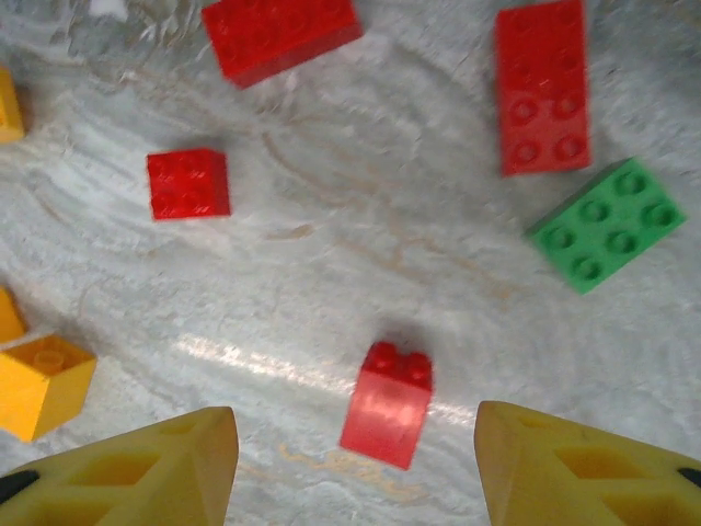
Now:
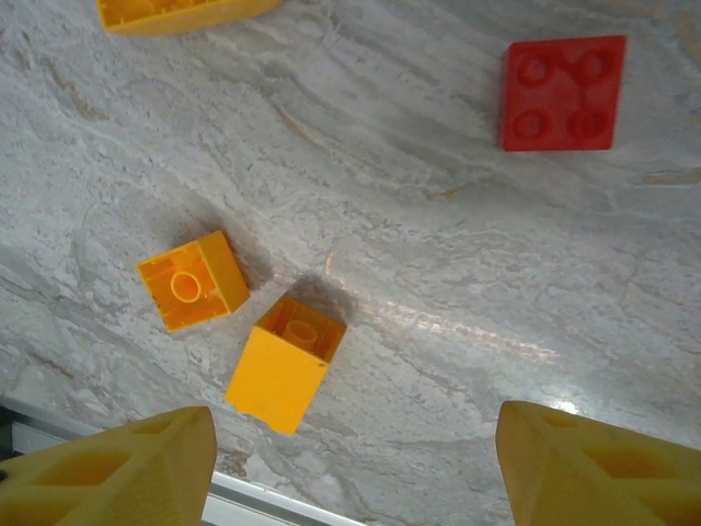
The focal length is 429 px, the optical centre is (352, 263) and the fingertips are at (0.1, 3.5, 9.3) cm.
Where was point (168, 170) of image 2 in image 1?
out of view
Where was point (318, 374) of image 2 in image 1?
[42, 390]
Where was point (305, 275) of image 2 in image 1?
[65, 318]
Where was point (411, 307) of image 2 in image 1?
[138, 339]
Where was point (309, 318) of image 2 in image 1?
[60, 349]
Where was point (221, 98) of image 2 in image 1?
[4, 193]
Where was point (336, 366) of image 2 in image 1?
[93, 391]
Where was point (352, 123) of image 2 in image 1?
[86, 207]
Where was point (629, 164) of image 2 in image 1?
[256, 227]
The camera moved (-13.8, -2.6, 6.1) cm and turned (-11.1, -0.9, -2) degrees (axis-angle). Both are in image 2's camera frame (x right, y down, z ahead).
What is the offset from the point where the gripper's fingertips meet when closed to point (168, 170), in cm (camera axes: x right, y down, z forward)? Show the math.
Same point in image 1: out of view, so can't triangulate
Depth: about 18.0 cm
Right of the camera = (x - centre x) * depth / focal length = (168 - 352) * 18.0 / 429 = -7.7 cm
Down from the camera = (y - centre y) * depth / focal length = (170 - 263) * 18.0 / 429 = -3.9 cm
From the fingertips = (right, down, depth) - fingertips = (-7.7, -3.9, 18.0) - (0.1, 3.5, 9.3) = (-7.8, -7.4, 8.7) cm
Between the fingers? no
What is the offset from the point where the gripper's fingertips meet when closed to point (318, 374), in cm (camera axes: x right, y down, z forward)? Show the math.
Same point in image 1: (42, 390)
Lens distortion: small
Corrected for the turn = (42, 390) rotated by (11.1, 0.9, 2) degrees = (60, 292)
Shift in x = 60 - 318 = -258 px
Pixels from centre = 60 - 352 = -292 px
Depth = (focal length * move right - pixels from centre * move ahead) / shift = (429 * (-13.8) - (-292) * 6.1) / (-258) = (-5920.2 - (-1781.2)) / (-258) = -4139 / (-258) = 16.0 cm
Right of the camera = (x - centre x) * depth / focal length = (318 - 352) * 16.0 / 429 = -1.3 cm
Down from the camera = (y - centre y) * depth / focal length = (374 - 263) * 16.0 / 429 = 4.1 cm
From the fingertips = (right, down, depth) - fingertips = (-1.3, 4.1, 16.0) - (0.1, 3.5, 9.3) = (-1.4, 0.6, 6.7) cm
Between the fingers? no
